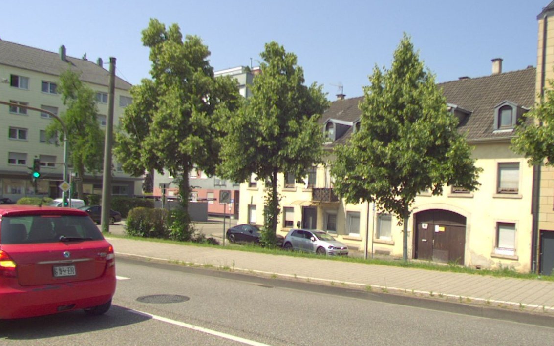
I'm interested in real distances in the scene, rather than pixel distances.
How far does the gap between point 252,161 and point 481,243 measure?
12762 mm

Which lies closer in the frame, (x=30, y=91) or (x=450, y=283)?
(x=450, y=283)

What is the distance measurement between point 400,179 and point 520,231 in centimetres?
1107

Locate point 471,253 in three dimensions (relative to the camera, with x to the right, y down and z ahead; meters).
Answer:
(9.99, 4.01, 24.65)

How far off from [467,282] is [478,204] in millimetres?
16542

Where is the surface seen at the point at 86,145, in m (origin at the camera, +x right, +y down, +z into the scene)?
(-19.57, -2.68, 50.69)

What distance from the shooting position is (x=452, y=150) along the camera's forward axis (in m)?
16.0

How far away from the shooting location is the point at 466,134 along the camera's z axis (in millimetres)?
16308

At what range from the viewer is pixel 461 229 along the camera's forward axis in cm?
2547

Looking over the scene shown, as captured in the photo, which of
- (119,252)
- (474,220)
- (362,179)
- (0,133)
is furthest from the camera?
(0,133)

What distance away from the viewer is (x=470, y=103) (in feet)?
94.9

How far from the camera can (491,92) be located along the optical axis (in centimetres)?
2877

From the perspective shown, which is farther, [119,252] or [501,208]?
[501,208]

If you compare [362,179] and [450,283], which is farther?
[362,179]

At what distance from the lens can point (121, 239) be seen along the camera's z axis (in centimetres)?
564

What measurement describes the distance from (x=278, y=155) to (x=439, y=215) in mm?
11392

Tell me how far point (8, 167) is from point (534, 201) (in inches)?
2104

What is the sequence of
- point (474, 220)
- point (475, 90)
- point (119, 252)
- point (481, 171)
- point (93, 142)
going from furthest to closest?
point (93, 142) > point (475, 90) > point (474, 220) > point (481, 171) > point (119, 252)

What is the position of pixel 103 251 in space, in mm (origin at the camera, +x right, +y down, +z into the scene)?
(-1893, 832, 5328)

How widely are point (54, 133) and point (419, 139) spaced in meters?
45.8

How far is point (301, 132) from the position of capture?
21.8 metres

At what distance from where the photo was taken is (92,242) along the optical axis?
5.34 meters

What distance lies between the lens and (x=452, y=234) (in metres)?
25.8
